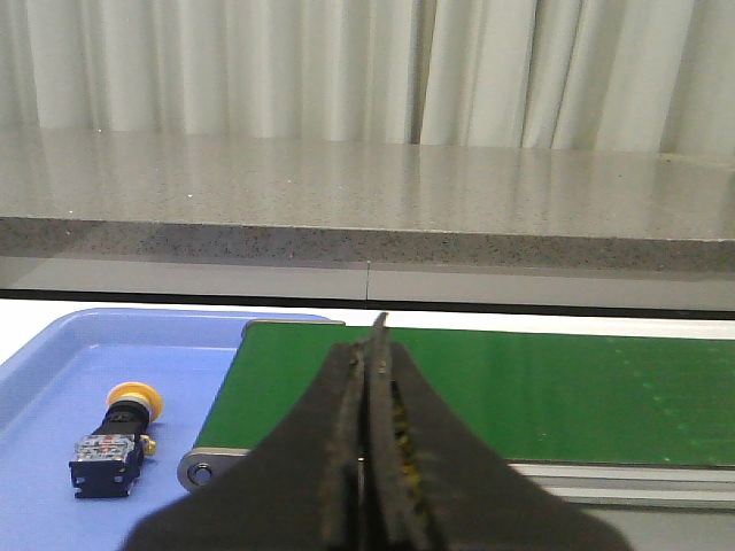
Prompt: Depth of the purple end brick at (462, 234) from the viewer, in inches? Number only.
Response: Purple end brick not found

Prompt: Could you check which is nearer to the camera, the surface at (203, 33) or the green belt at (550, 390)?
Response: green belt at (550, 390)

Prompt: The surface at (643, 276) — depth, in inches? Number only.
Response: 24.8

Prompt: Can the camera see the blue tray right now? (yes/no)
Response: Yes

